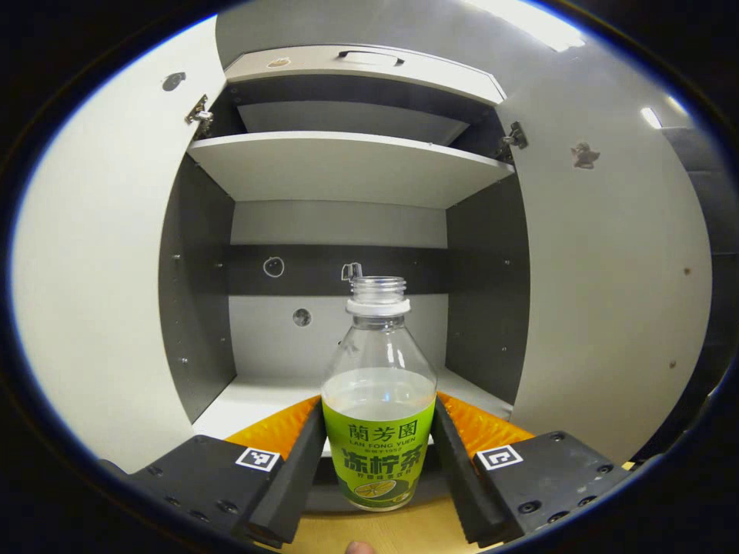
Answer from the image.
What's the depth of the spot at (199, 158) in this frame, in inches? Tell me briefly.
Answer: The spot at (199, 158) lies at roughly 10.3 in from the camera.
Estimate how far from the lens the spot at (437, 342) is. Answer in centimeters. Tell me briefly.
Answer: Measured from the camera, the spot at (437, 342) is 55.9 cm away.
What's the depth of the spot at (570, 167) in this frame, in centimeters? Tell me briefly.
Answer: In this image, the depth of the spot at (570, 167) is roughly 19.8 cm.
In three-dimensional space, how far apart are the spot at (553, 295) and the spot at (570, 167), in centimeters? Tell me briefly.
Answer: Measured in 3D, the distance from the spot at (553, 295) to the spot at (570, 167) is 18.9 cm.
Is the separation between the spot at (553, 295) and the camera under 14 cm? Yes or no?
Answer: No.
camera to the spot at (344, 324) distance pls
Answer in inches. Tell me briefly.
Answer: In this image, the depth of the spot at (344, 324) is roughly 20.3 in.
